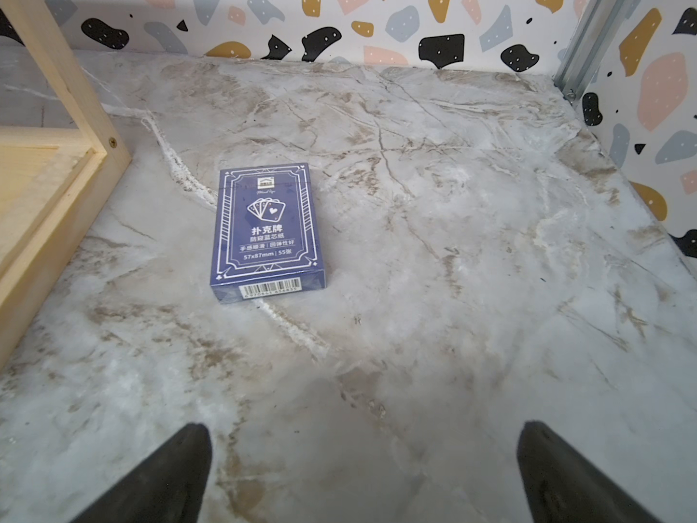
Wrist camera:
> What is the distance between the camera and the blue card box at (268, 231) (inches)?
It's about 7.5 inches away.
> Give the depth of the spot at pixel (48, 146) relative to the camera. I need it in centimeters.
22.9 centimeters from the camera.
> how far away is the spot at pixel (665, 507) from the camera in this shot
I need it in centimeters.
13.3 centimeters from the camera.
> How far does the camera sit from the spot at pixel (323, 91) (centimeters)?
Somewhere near 32.3 centimeters.
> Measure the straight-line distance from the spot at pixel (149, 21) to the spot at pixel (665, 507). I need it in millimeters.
Approximately 564 millimeters.
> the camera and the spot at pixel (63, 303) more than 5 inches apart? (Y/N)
Y.
